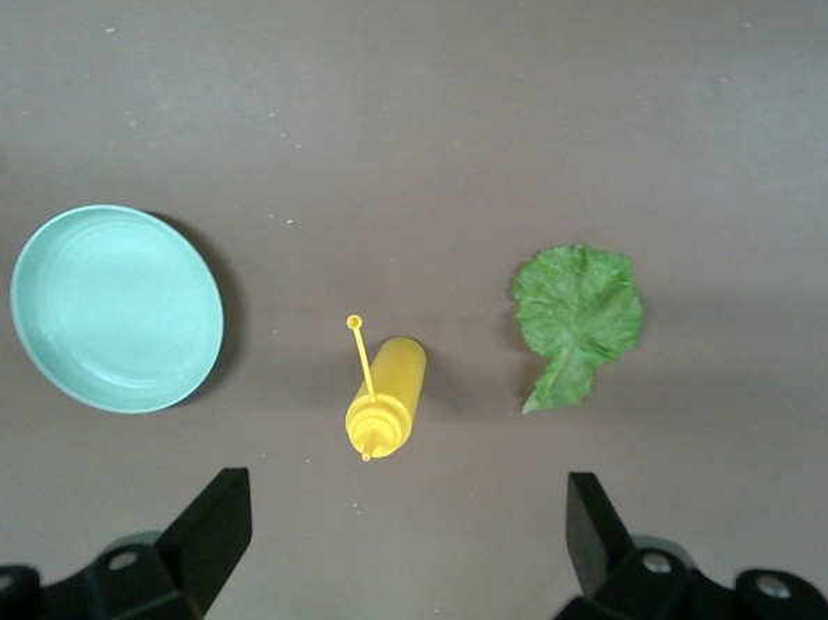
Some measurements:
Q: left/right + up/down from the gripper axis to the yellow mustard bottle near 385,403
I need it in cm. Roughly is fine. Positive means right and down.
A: (-3, 5)
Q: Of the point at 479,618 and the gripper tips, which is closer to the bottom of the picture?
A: the point at 479,618
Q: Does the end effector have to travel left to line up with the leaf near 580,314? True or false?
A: false
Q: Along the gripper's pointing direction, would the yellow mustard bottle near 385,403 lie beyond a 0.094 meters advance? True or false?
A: true
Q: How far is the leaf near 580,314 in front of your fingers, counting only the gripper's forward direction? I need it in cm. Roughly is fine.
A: 33
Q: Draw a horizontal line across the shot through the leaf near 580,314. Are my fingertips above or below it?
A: below
